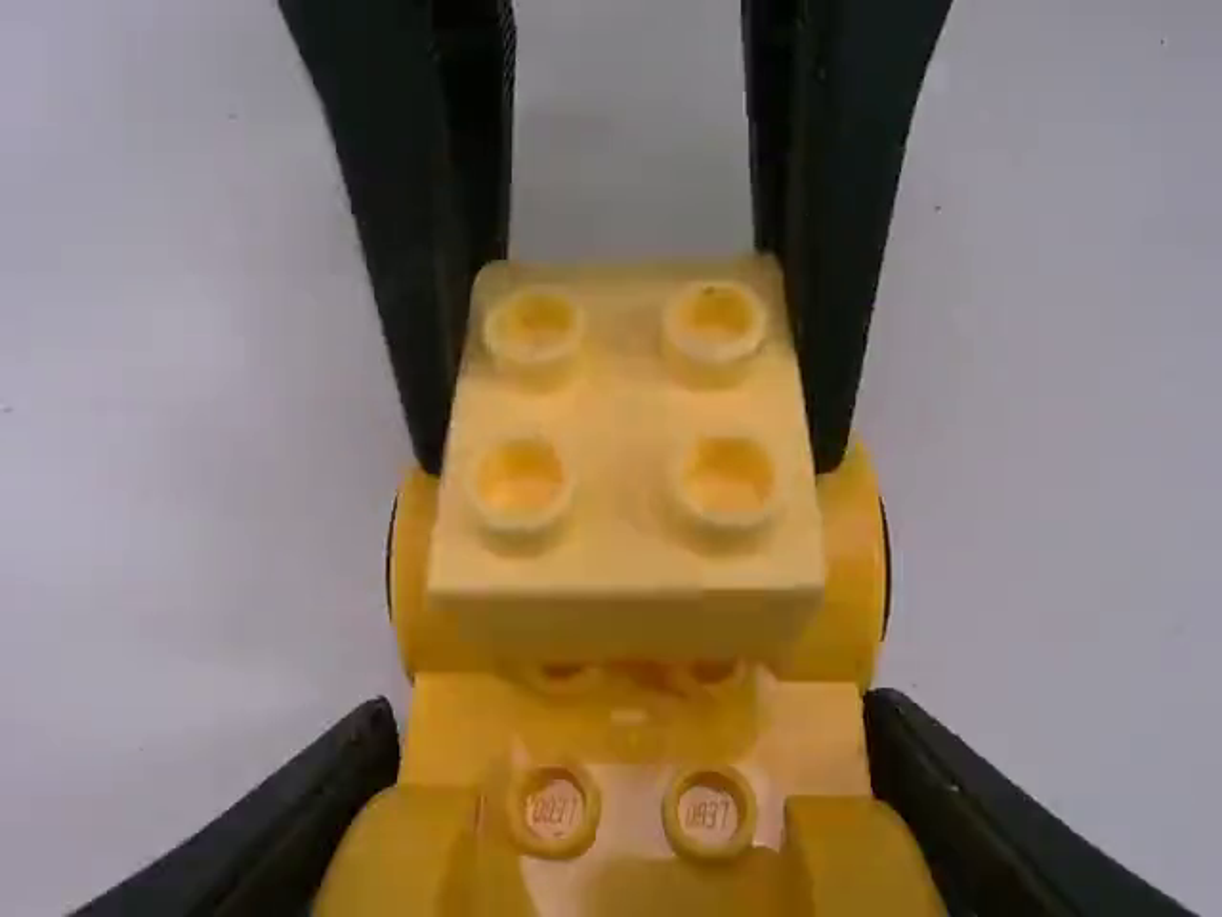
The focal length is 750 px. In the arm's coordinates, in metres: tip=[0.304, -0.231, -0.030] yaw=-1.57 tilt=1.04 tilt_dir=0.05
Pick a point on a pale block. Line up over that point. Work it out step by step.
Pale block: pixel (625, 447)
Spot straight below the gripper: (631, 736)
Error right in the image ≈ 0.003 m
Error up in the image ≈ 0.015 m
Image right, in the arm's axes = (cos(yaw), sin(yaw)) = (cos(-1.57), sin(-1.57)) = (0.001, -1.000)
Image up, in the arm's axes = (-sin(yaw), cos(yaw)) = (1.000, 0.001)
Move = error right * image right + error up * image up = 0.003 * (0.001, -1.000) + 0.015 * (1.000, 0.001) = (0.015, -0.003) m
New position = tip + move = (0.304, -0.231) + (0.015, -0.003) = (0.319, -0.234) m
Length of the move = sqrt(0.015^2 + (-0.003)^2) = 0.015 m
Lined up before moving (within 0.02 m)? 0.015 < 0.02, so yes
